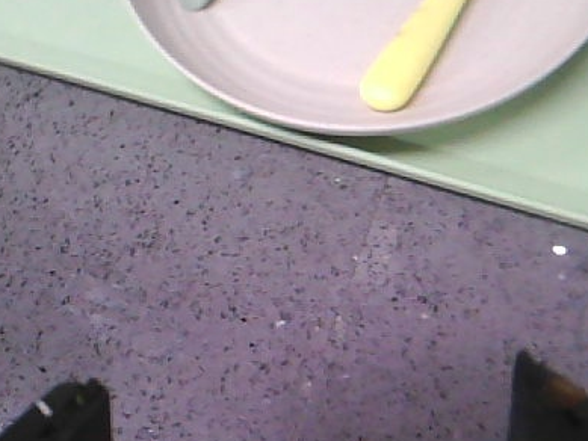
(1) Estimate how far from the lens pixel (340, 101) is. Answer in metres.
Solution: ~0.317 m
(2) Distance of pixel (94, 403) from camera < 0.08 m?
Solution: no
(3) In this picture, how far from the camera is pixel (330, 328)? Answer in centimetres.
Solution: ~28.6 cm
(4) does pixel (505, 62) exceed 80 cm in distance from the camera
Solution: no
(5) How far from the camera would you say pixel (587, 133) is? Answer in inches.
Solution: ~11.9 in
